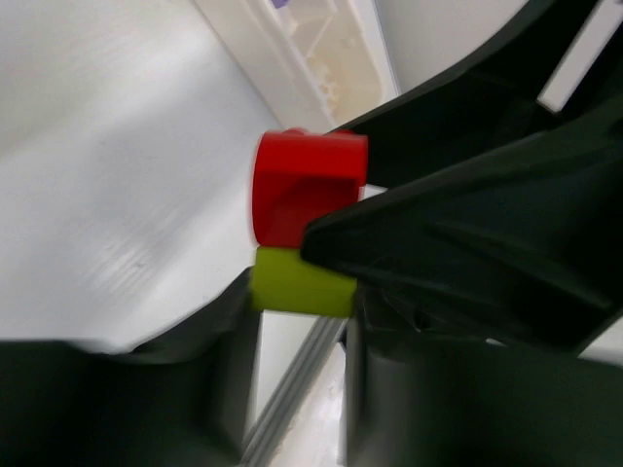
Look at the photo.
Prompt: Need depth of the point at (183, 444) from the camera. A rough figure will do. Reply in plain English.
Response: The camera is 71 millimeters from the point at (183, 444).

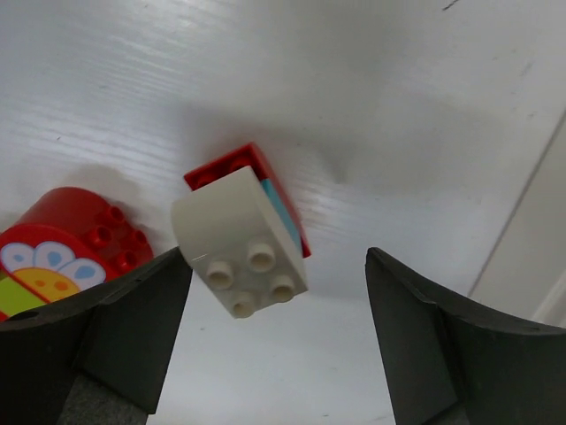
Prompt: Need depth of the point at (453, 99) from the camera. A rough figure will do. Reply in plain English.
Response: The camera is 153 millimeters from the point at (453, 99).

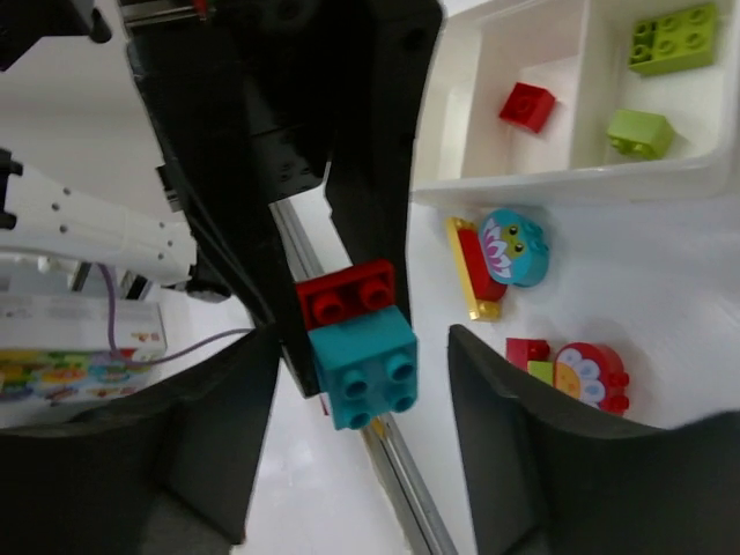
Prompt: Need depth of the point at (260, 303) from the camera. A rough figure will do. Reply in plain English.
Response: The camera is 156 millimeters from the point at (260, 303).

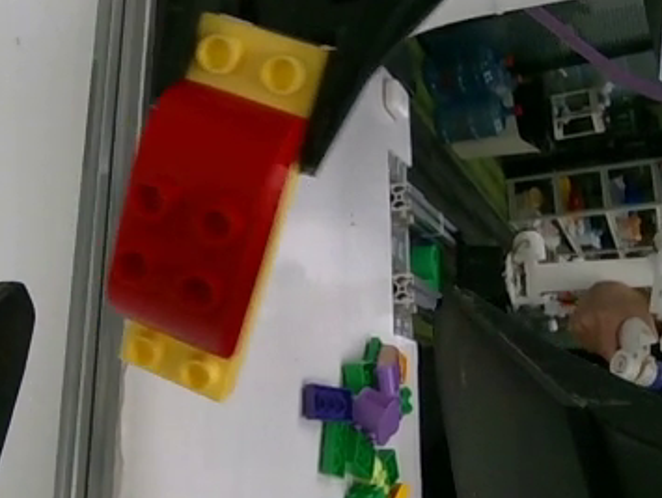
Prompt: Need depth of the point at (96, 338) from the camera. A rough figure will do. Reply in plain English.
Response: The camera is 421 millimeters from the point at (96, 338).

